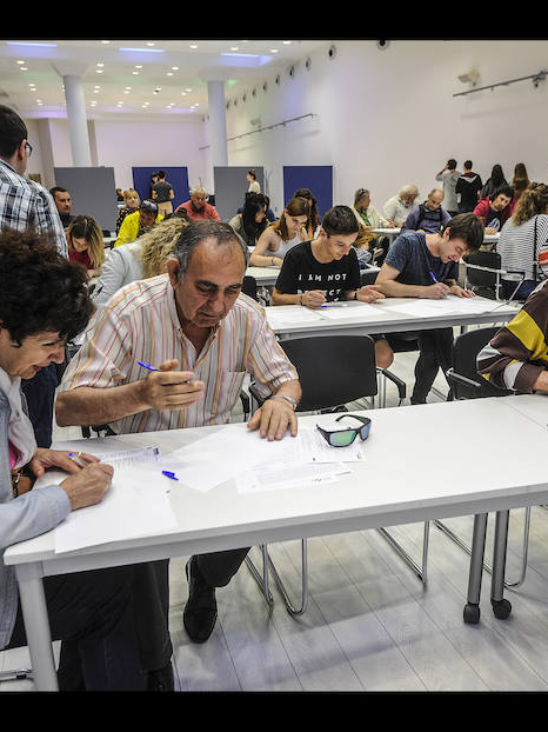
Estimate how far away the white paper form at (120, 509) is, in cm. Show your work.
Edge pixels: (53, 535), (173, 511)
Actual size: about 26.0 cm
Size in the image = sqrt((173 - 53)^2 + (535 - 511)^2) = 122 px
Focal length: about 600 px
Depth = focal length * actual size / size in the image = 600 * 26.0 / 122 = 127.9 cm
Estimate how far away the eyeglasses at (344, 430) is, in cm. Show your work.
Edge pixels: (321, 437), (371, 419)
Actual size: about 14.0 cm
Size in the image = sqrt((371 - 321)^2 + (437 - 419)^2) = 53 px
Depth = focal length * actual size / size in the image = 600 * 14.0 / 53 = 158.5 cm
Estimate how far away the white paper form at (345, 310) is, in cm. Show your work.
Edge pixels: (314, 313), (377, 307)
Actual size: about 36.0 cm
Size in the image = sqrt((377 - 314)^2 + (313 - 307)^2) = 63 px
Depth = focal length * actual size / size in the image = 600 * 36.0 / 63 = 342.9 cm
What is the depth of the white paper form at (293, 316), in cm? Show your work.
Edge pixels: (268, 318), (320, 314)
Actual size: about 29.3 cm
Size in the image = sqrt((320 - 268)^2 + (318 - 314)^2) = 52 px
Depth = focal length * actual size / size in the image = 600 * 29.3 / 52 = 338.1 cm
